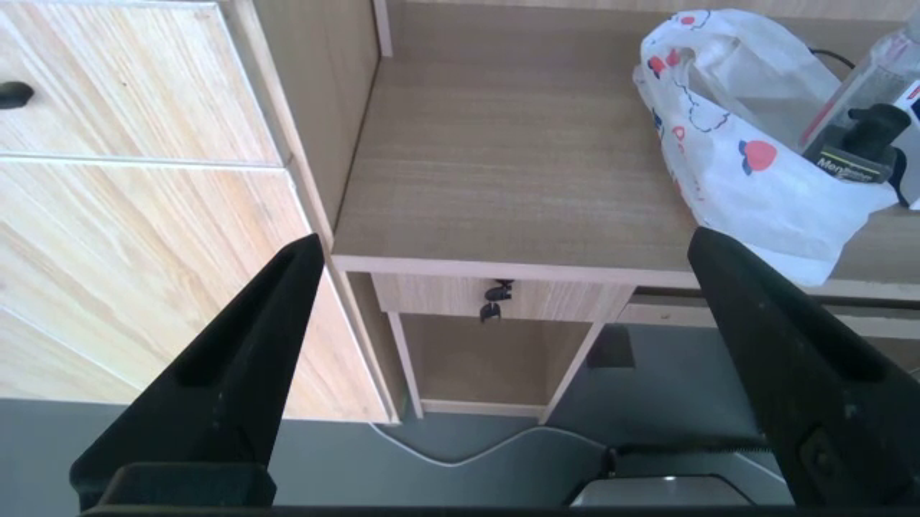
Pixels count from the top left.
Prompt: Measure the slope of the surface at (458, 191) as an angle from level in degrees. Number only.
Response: 0

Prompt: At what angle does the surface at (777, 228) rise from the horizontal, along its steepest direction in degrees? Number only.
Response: 70

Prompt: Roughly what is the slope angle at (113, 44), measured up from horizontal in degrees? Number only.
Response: 88

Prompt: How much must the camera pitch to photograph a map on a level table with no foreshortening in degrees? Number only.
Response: 34

